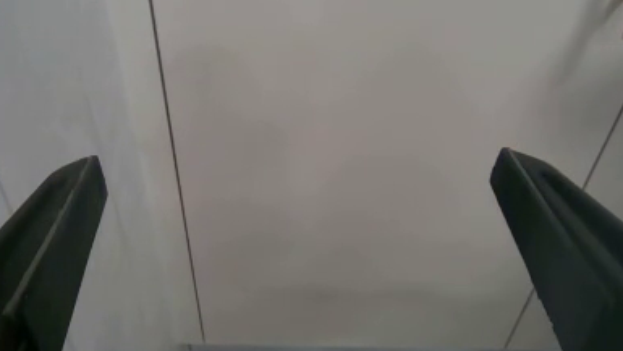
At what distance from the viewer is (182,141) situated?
0.45m

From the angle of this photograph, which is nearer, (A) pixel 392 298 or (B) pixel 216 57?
(B) pixel 216 57

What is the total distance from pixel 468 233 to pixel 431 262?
0.175 feet

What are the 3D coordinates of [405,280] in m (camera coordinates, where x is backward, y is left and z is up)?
(-0.598, -0.102, -0.118)

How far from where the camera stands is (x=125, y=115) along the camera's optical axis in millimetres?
412

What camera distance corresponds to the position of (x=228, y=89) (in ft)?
1.39

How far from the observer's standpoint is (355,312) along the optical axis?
2.063ft

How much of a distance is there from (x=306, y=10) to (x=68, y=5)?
16.7 centimetres

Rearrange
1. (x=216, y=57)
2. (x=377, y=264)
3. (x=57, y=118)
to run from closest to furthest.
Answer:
(x=57, y=118)
(x=216, y=57)
(x=377, y=264)

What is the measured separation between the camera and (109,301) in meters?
0.38

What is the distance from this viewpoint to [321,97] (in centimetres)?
43.6

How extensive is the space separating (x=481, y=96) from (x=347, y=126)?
0.369 ft

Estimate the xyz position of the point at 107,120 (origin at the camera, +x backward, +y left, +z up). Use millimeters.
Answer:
(-363, 146, 39)

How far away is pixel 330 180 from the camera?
494mm

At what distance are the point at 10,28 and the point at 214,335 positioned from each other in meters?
0.49

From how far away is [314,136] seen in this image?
0.46 meters

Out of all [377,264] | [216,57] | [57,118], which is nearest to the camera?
[57,118]

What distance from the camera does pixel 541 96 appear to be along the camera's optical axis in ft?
1.50

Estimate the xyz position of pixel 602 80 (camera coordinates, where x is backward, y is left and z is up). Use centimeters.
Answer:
(-45.2, -23.5, 7.7)

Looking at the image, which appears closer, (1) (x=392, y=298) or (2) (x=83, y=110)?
(2) (x=83, y=110)

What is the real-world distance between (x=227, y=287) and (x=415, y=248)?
20.8cm

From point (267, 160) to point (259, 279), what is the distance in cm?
16.5

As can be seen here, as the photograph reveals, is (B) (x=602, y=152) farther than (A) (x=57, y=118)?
Yes
